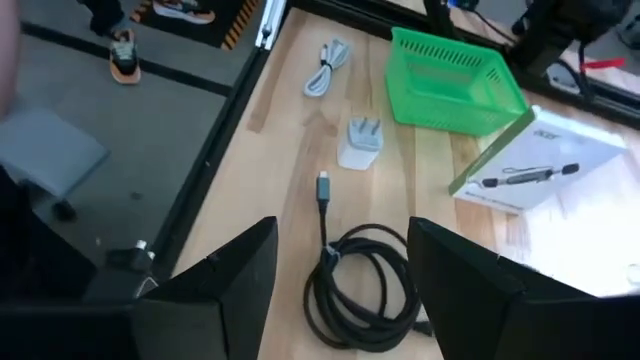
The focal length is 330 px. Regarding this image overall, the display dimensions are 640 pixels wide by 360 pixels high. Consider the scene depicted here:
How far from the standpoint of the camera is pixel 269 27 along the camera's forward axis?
0.379 metres

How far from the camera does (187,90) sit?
134.1 cm

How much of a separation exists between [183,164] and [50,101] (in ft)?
1.746

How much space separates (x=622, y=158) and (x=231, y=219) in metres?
0.536

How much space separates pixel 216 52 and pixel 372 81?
1308 millimetres

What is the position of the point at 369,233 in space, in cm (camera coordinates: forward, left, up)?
(28.4, -4.5, -4.8)

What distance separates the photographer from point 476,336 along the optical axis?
0.069 metres

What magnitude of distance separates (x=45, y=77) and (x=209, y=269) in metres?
1.564

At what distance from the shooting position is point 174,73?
1371 millimetres

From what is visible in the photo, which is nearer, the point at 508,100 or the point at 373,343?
the point at 373,343

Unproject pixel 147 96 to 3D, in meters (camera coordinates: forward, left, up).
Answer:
(1.275, 0.671, 0.319)

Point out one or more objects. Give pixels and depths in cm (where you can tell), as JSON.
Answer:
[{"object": "green basket", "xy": [457, 72], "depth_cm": 41.8}, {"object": "small white charger plug", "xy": [360, 141], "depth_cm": 29.1}, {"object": "cable", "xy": [365, 285]}, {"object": "grey bundled cord", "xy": [327, 68]}]

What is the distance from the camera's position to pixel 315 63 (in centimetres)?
39.0

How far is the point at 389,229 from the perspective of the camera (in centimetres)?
28.7

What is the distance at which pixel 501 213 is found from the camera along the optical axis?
33.7cm

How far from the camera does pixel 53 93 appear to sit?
1.180 meters

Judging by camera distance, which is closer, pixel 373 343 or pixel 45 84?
pixel 373 343

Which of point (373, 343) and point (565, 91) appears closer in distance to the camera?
point (373, 343)
